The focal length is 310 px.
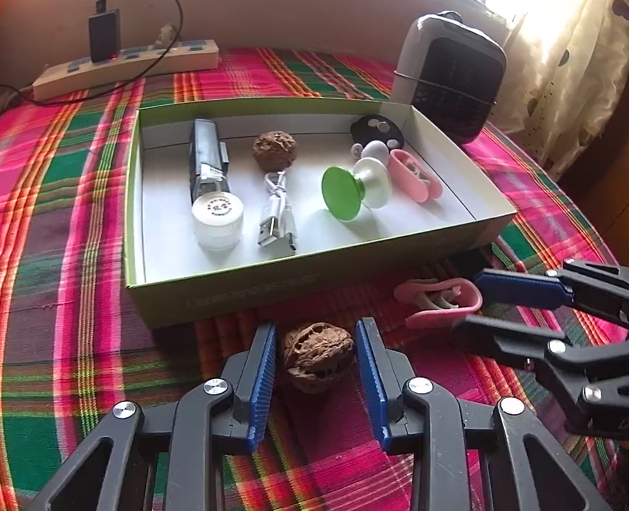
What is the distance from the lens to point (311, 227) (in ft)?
0.59

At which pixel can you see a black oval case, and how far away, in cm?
(377, 129), 23.4 cm

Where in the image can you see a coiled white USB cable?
(276, 219)

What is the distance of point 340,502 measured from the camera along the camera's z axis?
9.4 cm

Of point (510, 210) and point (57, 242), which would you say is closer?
point (57, 242)

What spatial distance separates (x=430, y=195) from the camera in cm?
22.2

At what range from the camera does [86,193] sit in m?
0.16

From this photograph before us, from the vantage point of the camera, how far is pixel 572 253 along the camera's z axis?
243 millimetres

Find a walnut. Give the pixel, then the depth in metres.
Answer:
[317, 354], 0.101 metres

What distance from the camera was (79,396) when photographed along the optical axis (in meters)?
0.09

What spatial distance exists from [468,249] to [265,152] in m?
0.15

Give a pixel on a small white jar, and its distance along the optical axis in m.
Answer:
[217,219], 0.144 m

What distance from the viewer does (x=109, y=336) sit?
0.377 feet

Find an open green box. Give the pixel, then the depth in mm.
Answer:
(215, 293), 118 mm

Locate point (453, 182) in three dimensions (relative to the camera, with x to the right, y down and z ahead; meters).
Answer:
(0.118, -0.062, 0.238)

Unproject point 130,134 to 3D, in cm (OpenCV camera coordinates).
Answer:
(-15.2, -9.9, 20.7)

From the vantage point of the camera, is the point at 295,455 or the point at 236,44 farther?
the point at 236,44

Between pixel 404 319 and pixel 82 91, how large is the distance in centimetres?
40.8

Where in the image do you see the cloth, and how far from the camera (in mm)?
(383,308), 157 mm

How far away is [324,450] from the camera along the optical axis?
0.11 metres

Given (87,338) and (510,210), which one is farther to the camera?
(510,210)

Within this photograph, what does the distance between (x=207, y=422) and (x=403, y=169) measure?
20.6 centimetres

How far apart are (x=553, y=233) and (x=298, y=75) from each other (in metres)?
0.36
